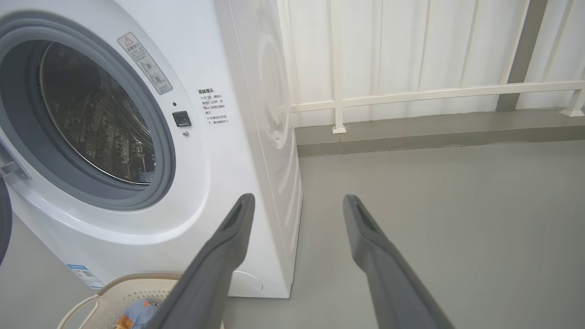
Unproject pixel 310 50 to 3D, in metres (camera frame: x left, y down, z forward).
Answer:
(-0.092, -0.645, 1.088)

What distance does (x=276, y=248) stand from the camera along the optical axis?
0.441 m

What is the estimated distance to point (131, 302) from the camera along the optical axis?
526 millimetres

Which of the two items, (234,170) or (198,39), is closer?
(198,39)

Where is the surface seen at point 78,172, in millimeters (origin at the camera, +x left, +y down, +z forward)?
(456, -22, 469)

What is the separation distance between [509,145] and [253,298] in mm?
1269

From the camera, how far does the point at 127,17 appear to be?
0.258m

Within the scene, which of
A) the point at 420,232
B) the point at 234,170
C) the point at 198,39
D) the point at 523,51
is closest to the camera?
the point at 198,39

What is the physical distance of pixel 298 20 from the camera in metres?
1.029

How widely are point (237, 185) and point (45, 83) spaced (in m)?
0.444

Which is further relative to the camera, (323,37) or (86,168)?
(323,37)

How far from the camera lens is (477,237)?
0.616 meters

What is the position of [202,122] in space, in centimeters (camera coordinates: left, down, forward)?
(12.2, -8.3, 30.7)

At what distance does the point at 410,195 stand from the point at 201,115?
76.3 centimetres

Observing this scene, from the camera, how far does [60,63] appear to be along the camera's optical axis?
0.455m

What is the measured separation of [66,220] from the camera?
0.473 m

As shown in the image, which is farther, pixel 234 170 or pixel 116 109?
pixel 116 109

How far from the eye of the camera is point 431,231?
2.156 ft

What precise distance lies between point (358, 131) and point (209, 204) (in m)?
1.017

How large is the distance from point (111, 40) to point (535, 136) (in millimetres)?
1511

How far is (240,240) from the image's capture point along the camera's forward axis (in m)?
0.084

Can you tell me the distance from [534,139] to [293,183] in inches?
45.99

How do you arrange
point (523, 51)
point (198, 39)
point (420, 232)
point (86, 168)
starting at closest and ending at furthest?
point (198, 39)
point (86, 168)
point (420, 232)
point (523, 51)
